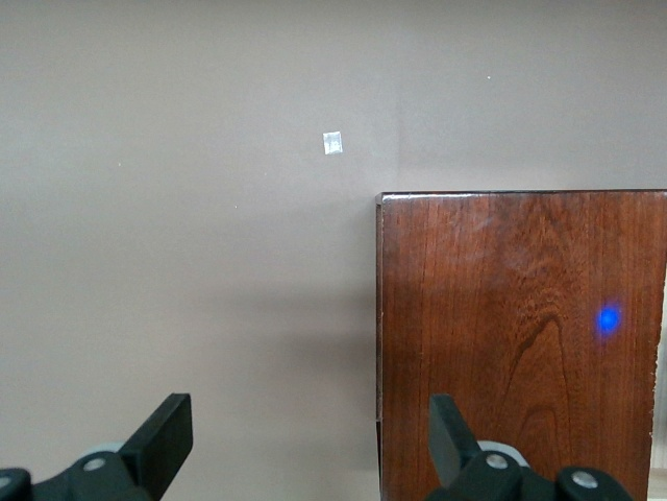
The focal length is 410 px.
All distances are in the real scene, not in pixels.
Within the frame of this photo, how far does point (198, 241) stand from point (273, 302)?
14.2 cm

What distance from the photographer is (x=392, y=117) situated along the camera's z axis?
558 millimetres

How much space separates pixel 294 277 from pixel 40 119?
1.428 feet

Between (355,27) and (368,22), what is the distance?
0.71 inches

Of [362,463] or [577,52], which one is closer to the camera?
[577,52]

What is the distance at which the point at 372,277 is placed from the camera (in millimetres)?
587

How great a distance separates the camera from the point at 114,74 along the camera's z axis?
0.57 meters

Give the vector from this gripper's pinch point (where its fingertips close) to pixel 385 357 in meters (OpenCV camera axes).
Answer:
(0.056, 0.035, 0.219)

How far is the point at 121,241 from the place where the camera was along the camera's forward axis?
599 millimetres

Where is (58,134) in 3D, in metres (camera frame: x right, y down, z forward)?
(-0.405, -0.176, 0.584)

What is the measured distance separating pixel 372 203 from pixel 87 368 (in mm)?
511

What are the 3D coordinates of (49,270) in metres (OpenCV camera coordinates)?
(-0.438, 0.024, 0.610)

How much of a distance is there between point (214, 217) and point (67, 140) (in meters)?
0.24

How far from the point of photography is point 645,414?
14.86 inches

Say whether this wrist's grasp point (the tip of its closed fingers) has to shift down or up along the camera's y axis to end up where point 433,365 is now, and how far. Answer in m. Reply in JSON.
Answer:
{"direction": "down", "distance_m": 0.042}

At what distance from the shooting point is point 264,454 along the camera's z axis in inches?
24.71

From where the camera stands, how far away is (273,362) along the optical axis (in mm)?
609

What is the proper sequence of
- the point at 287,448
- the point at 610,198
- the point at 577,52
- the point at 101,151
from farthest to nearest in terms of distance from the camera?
the point at 287,448
the point at 101,151
the point at 577,52
the point at 610,198

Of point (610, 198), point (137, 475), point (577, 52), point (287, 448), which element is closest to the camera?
point (137, 475)

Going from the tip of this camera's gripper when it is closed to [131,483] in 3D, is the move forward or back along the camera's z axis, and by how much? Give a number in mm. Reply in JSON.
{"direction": "back", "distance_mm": 62}

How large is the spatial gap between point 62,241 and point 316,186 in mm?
394

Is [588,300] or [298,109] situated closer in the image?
[588,300]

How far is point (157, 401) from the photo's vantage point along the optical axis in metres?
0.63

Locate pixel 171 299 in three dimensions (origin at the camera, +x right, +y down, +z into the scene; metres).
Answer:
(-0.249, 0.066, 0.606)

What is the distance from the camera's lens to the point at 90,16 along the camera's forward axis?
1.839 feet

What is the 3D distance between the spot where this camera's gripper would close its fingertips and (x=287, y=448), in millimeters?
522

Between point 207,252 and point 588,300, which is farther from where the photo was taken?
point 207,252
